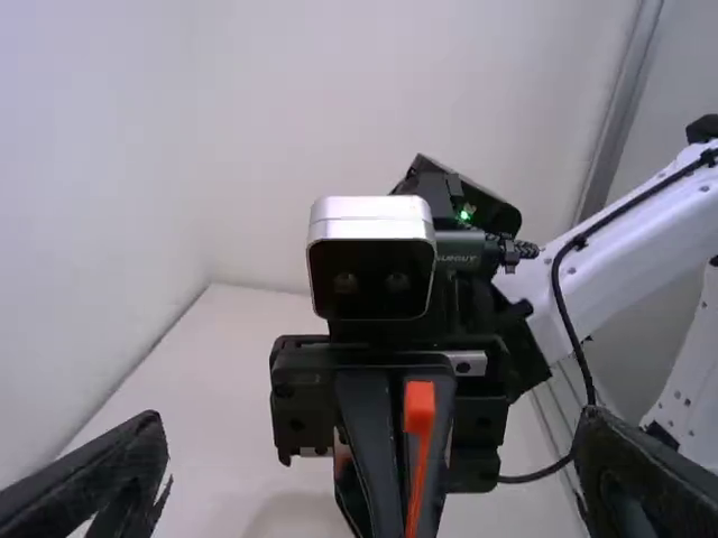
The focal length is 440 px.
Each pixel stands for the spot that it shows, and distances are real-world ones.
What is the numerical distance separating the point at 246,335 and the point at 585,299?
2.250ft

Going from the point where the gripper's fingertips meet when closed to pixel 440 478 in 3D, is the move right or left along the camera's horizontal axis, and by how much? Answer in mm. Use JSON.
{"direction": "right", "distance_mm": 22}

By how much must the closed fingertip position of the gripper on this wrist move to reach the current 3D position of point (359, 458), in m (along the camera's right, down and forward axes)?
(-0.003, 0.026, 0.047)

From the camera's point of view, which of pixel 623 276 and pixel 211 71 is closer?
pixel 623 276

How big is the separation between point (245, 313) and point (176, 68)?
1.584 feet

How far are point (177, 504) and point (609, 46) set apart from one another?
3.211 feet

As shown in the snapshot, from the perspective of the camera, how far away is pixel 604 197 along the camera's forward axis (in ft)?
2.757

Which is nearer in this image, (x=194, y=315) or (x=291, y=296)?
(x=194, y=315)

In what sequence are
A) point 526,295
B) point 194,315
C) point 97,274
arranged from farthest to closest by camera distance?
point 194,315 > point 97,274 > point 526,295

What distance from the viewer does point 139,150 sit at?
27.55 inches

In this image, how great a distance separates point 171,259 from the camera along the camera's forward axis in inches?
33.03

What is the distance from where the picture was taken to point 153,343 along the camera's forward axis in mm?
800

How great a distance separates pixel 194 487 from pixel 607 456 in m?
0.575

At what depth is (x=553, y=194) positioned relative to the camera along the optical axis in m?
0.886

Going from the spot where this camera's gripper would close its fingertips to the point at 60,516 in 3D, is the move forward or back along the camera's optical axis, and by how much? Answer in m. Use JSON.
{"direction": "back", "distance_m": 0.032}

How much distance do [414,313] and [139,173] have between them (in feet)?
2.260

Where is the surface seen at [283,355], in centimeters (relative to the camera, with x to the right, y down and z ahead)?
(-3.5, 3.4, 18.1)

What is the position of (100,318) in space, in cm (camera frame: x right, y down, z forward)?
(-39.6, 6.7, 64.2)

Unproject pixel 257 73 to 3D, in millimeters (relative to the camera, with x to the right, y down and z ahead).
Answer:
(-213, -383, 833)

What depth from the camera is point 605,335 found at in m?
1.019

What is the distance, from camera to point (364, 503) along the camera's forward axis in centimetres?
17.0

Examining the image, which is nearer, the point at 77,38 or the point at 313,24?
the point at 77,38

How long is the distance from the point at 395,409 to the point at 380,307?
0.039m

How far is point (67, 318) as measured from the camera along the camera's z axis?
22.58 inches

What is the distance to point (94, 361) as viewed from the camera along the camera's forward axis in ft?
2.086

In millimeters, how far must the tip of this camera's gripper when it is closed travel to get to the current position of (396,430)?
66

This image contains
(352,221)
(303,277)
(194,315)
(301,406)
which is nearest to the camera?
(352,221)
